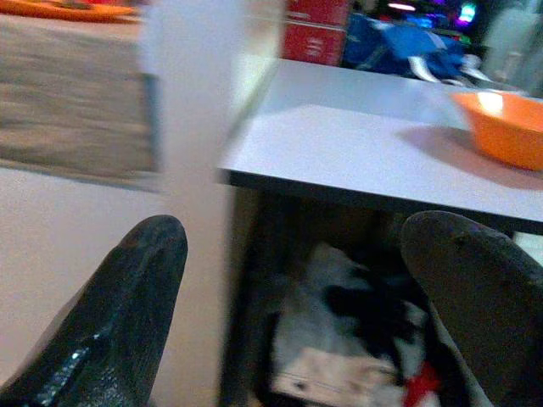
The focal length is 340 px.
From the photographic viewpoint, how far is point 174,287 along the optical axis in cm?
8.9

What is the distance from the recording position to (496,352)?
0.231 feet

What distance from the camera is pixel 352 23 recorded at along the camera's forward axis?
94.3 centimetres

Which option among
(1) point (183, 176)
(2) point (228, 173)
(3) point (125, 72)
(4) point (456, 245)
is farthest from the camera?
(1) point (183, 176)

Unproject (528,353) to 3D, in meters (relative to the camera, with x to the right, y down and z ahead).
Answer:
(0.047, 0.028, 0.063)

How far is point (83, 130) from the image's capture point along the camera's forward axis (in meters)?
0.44

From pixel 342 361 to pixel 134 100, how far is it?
60.2 centimetres

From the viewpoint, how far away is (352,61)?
979 millimetres

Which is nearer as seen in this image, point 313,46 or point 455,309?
point 455,309

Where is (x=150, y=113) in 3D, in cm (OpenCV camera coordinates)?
(-15.0, -10.5, 42.0)

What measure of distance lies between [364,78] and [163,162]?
1.977ft

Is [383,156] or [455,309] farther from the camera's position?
[383,156]

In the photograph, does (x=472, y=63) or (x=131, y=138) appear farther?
(x=472, y=63)

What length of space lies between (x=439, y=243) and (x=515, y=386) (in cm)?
3.2

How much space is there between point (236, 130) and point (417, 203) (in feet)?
0.74

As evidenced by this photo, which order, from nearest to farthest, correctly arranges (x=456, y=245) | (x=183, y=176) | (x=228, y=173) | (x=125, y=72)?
(x=456, y=245), (x=228, y=173), (x=125, y=72), (x=183, y=176)

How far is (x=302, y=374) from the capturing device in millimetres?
656

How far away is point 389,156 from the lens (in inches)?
17.11

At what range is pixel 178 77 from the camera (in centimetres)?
39.6

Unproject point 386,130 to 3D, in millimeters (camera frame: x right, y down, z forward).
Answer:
(172, -105, 521)

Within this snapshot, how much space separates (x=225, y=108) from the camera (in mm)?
409

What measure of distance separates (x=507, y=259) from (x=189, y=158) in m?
0.42

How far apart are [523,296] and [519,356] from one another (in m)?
0.01
